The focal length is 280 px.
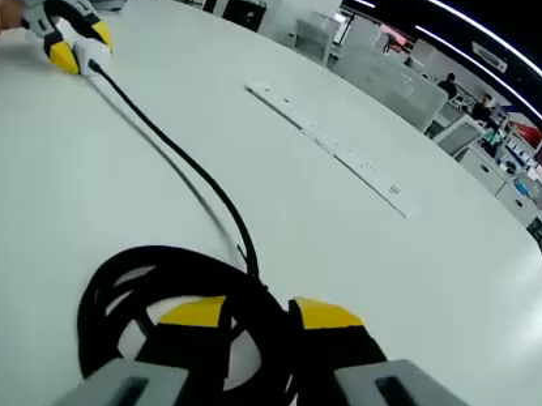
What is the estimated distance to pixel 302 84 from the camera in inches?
21.50

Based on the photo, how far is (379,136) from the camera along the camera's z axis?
1.557 feet

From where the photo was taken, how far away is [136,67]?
1.005ft

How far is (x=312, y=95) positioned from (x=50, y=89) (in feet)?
1.45

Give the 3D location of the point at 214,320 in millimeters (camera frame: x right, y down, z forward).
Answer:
(-19, 42, 89)

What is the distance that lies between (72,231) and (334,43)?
2701 mm

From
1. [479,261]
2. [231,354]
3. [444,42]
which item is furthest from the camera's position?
[444,42]

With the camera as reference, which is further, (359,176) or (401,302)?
(359,176)

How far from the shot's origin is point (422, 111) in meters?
0.81

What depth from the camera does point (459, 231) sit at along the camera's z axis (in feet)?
1.06

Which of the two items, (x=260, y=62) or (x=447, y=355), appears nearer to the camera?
(x=447, y=355)

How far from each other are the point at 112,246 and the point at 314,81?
2.027ft

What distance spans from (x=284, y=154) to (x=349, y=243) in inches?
4.50

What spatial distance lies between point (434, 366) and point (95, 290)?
0.690 feet

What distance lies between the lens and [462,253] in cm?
27.7

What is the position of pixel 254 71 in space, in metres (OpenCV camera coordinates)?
(-0.031, -0.253, 0.485)

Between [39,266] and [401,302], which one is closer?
[39,266]

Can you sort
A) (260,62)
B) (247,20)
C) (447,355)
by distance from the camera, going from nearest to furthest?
(447,355) → (260,62) → (247,20)

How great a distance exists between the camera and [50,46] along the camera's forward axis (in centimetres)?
19.6

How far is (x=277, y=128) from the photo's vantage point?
31.5 centimetres

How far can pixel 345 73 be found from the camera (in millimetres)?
993

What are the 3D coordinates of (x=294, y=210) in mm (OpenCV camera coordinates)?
(18, 6, 211)

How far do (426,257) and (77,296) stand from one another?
0.28 m
